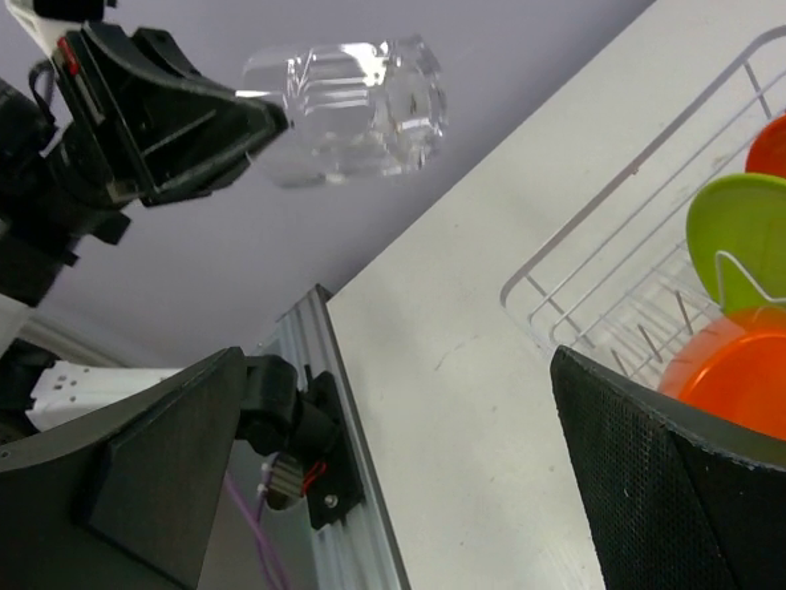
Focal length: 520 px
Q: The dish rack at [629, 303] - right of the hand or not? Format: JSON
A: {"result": true}
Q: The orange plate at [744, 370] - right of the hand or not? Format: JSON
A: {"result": true}
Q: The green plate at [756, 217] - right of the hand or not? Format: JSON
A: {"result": true}
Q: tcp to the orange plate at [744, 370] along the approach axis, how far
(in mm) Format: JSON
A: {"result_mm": 46}
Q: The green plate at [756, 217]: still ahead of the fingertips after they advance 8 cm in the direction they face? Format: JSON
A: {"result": true}
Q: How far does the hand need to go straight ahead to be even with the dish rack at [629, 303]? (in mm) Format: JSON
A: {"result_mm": 204}
